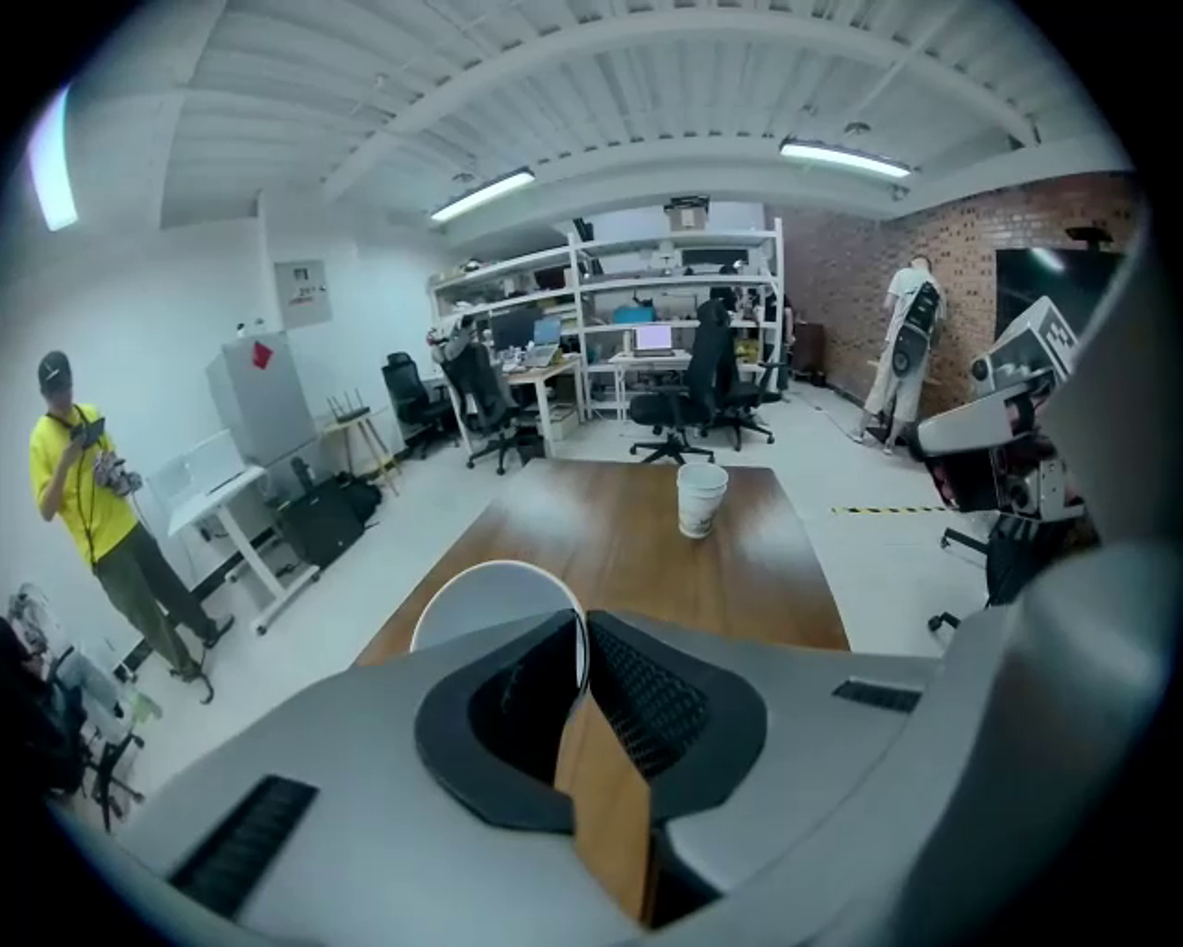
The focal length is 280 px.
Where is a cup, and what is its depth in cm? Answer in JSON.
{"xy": [695, 518], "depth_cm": 41.4}
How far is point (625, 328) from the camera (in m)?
2.56
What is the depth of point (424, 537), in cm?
162.9
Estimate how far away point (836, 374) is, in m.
3.61
